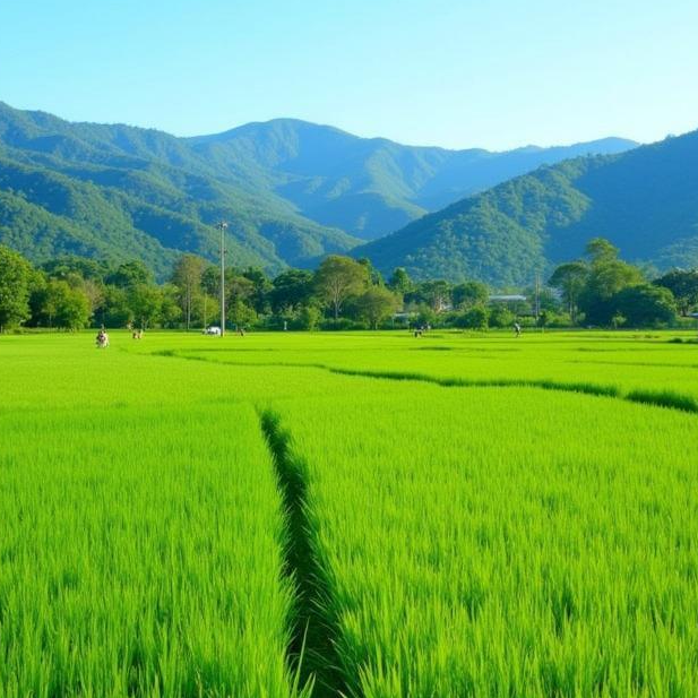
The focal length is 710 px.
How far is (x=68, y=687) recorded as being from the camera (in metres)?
2.38

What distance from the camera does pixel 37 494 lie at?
557cm

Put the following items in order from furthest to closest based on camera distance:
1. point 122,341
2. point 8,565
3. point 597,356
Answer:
point 122,341 → point 597,356 → point 8,565

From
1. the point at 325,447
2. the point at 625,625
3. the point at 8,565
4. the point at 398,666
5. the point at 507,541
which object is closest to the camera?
the point at 398,666

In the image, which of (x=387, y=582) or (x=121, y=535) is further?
(x=121, y=535)

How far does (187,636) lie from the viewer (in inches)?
110

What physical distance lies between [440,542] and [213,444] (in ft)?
15.5

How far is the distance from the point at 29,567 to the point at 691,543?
378 cm

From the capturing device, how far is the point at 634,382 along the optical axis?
1643 centimetres

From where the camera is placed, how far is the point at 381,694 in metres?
2.33

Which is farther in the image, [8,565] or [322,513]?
[322,513]

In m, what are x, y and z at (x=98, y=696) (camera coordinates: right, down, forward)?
(-0.81, 1.12, 2.31)

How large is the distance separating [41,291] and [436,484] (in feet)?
264

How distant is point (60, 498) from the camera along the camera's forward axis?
554cm

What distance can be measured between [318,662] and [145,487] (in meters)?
2.99

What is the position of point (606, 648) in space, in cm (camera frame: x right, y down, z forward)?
(97, 113, 280)

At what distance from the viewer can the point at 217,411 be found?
39.6 feet

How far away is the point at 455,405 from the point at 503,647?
951 centimetres

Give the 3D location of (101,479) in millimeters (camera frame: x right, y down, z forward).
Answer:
(-2237, 1174, 6356)

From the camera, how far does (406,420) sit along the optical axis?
10.4 metres

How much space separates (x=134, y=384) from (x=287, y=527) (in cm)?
1208

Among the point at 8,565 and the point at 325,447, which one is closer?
the point at 8,565

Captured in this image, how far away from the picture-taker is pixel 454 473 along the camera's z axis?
6501 mm
